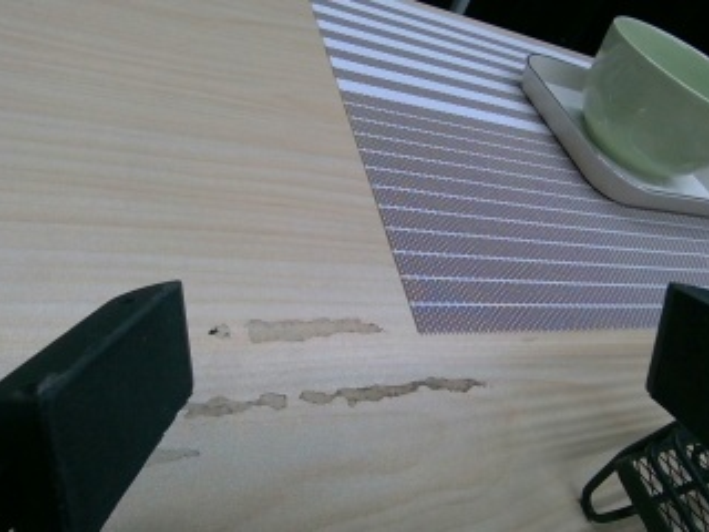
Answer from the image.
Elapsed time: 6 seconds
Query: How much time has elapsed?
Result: 6 seconds
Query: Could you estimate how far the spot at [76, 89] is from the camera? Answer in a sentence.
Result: The spot at [76, 89] is at a depth of 0.196 m.
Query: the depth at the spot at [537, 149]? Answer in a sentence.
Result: The distance between the lens and the spot at [537, 149] is 0.298 m.
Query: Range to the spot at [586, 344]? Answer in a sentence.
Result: The camera is separated from the spot at [586, 344] by 0.199 m.
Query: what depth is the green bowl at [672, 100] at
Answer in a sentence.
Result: The green bowl at [672, 100] appears at a camera distance of 0.267 m.
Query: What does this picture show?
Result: Two dark gripper fingers reach over a pale wooden surface with brownish stains, a striped mat, a green cup or bowl on a white tray, and a black mesh object in the corner.
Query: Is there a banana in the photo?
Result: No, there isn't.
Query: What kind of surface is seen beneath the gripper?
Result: It is a light wood-grain tabletop.
